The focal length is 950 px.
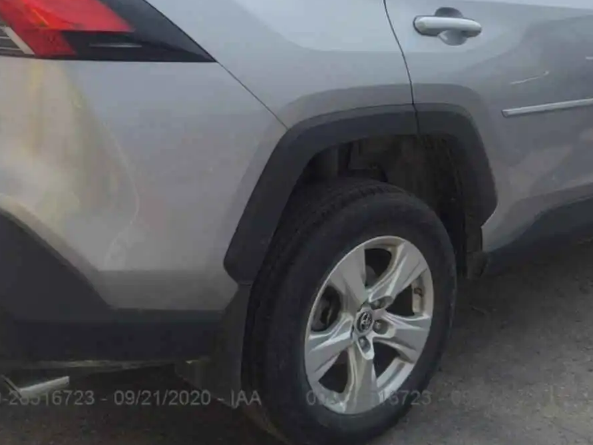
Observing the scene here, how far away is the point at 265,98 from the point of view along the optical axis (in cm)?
232

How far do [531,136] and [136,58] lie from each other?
1.45 metres

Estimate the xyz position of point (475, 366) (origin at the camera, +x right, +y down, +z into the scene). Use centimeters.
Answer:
(64, 51, 345)

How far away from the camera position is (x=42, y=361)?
7.56 feet

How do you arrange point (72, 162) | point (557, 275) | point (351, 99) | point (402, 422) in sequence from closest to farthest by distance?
point (72, 162), point (351, 99), point (402, 422), point (557, 275)

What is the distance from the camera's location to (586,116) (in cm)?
321

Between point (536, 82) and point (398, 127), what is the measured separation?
603 millimetres

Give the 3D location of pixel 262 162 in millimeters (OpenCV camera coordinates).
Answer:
(-84, -149, 2364)

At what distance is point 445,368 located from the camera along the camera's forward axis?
135 inches

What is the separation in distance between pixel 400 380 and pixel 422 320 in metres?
0.19

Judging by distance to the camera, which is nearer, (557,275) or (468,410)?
(468,410)

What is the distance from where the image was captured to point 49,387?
96.7 inches

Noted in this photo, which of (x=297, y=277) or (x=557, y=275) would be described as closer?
(x=297, y=277)

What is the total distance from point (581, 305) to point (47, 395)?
2.16m

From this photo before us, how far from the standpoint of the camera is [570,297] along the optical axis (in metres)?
4.02

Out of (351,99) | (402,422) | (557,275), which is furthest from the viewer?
(557,275)

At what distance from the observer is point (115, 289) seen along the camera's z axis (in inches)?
89.3

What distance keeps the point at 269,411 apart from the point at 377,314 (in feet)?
1.45

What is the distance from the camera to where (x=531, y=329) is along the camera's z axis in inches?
147

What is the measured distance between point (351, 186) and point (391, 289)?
35 centimetres

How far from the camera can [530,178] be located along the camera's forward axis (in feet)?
10.2

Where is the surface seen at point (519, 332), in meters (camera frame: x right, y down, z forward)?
(0.86, 0.42, 3.71)

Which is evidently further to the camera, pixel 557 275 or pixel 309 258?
pixel 557 275
